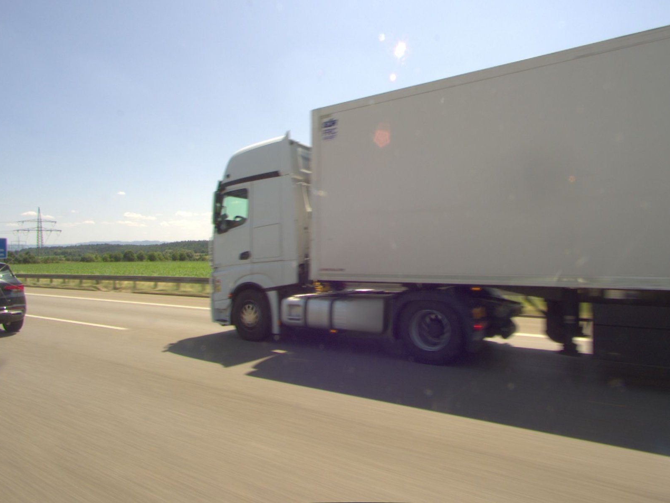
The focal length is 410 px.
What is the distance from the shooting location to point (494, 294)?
716 cm

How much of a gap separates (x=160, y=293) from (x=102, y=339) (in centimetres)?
1288

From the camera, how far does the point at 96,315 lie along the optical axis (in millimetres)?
12242

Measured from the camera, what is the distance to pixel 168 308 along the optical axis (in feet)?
46.1

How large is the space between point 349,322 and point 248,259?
2626 millimetres

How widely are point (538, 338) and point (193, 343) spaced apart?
233 inches

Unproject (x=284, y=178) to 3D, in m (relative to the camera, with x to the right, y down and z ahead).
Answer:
(-0.92, -1.29, 7.67)

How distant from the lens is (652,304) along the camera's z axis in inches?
189

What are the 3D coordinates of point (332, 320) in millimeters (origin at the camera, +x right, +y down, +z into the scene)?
(-37, 1119, 6911)

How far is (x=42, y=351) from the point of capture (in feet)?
23.7

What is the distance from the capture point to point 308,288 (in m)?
7.28

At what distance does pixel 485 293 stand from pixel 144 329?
7.49 metres

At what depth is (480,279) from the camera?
18.0 ft

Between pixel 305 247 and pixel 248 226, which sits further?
pixel 248 226

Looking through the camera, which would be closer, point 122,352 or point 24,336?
point 122,352

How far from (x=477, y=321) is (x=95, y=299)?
56.1 ft

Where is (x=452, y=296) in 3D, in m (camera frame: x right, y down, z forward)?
(1.87, 0.68, 6.45)

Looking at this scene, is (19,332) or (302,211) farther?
(19,332)

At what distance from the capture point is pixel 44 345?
25.6 ft

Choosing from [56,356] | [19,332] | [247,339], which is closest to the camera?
[56,356]

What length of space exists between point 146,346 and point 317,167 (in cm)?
434

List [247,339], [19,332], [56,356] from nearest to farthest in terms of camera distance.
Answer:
[56,356] → [247,339] → [19,332]

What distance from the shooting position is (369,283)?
6.82 metres
